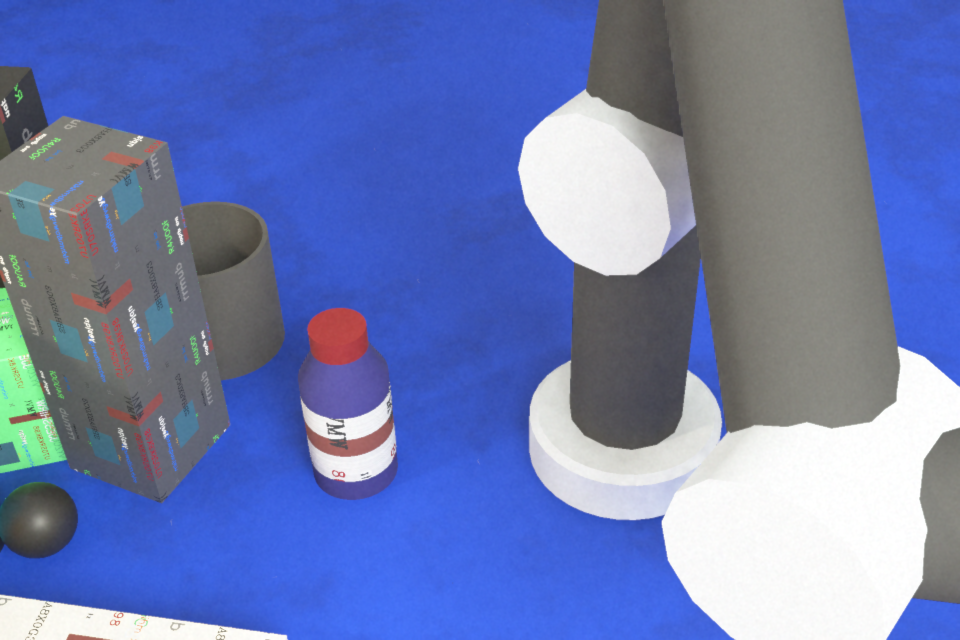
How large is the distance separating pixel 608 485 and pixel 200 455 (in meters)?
0.235

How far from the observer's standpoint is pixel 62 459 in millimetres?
689

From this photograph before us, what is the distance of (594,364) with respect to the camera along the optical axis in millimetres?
611

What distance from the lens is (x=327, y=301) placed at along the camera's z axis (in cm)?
79.6

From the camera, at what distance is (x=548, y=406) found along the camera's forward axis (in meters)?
0.665

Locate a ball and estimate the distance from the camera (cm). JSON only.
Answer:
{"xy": [38, 520], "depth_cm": 61.3}

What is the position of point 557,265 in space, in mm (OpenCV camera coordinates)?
(53, -37, 820)

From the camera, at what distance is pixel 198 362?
66.0 centimetres

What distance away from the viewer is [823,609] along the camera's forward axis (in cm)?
38.5

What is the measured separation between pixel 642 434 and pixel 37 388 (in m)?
0.328

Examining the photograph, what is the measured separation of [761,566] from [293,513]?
32.8 cm

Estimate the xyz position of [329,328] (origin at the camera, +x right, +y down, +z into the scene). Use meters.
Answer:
(-0.077, 0.004, 0.612)

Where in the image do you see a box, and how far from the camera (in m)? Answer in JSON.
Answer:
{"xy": [110, 304], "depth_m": 0.576}

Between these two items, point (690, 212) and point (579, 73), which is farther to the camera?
point (579, 73)

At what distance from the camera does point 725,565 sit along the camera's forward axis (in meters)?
0.405

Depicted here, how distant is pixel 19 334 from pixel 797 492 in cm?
44.9

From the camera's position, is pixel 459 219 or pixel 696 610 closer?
pixel 696 610

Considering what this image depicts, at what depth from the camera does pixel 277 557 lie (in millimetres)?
633

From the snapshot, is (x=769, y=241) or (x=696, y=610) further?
(x=696, y=610)
